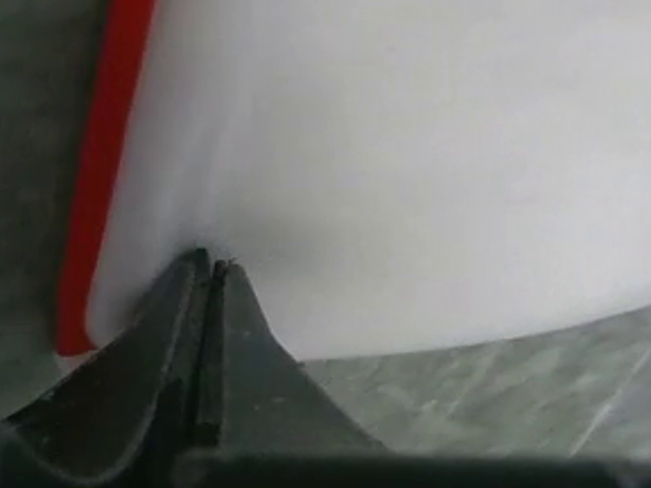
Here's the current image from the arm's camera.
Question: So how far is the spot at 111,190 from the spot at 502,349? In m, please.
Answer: It's about 0.133 m.

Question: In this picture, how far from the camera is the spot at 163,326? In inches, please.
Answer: It's roughly 4.3 in from the lens.

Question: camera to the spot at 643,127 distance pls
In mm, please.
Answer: Its depth is about 188 mm.

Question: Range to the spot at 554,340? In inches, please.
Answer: Its depth is about 9.7 in.

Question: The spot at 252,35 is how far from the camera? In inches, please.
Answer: Maybe 5.1 in.

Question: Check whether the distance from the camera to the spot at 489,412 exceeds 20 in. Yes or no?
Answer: No

